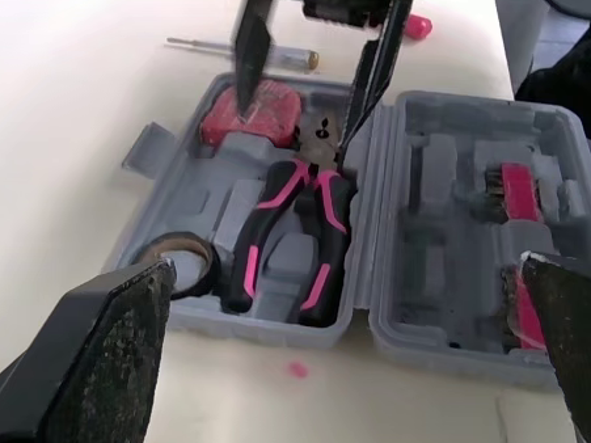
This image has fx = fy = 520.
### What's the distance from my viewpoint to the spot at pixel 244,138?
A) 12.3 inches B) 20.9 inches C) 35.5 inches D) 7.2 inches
A

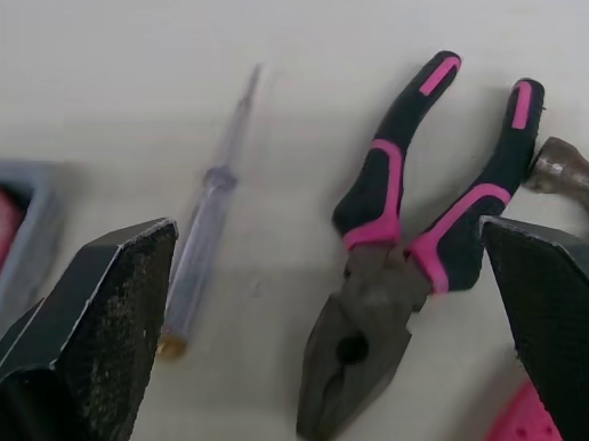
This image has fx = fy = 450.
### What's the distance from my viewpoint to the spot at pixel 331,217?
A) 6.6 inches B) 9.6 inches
A

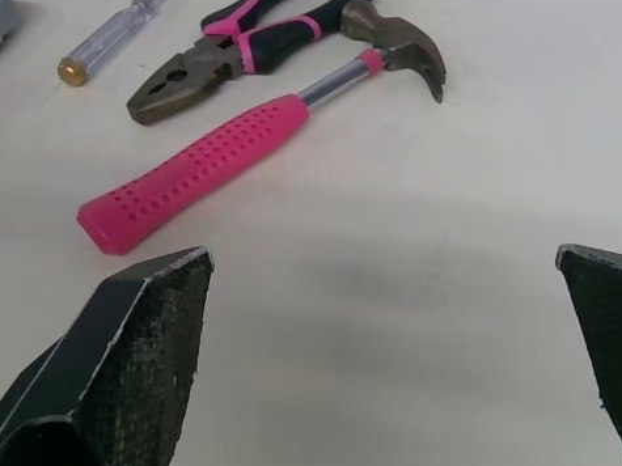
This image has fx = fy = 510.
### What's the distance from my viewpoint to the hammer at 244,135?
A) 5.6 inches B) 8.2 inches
B

